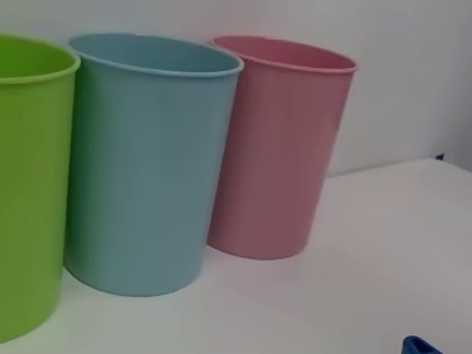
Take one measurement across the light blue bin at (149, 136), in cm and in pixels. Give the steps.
Real size: about 26.8 cm
Edge pixels: (149, 295), (157, 38)
Size in pixels = sqrt((157 - 149)^2 + (295 - 38)^2) = 257 px
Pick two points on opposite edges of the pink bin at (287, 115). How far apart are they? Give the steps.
Real size: about 25.7 cm
Edge pixels: (279, 256), (285, 41)
Size in pixels = sqrt((285 - 279)^2 + (256 - 41)^2) = 215 px
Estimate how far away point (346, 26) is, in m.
0.78
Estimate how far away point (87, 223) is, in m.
0.52
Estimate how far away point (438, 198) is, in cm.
88.7
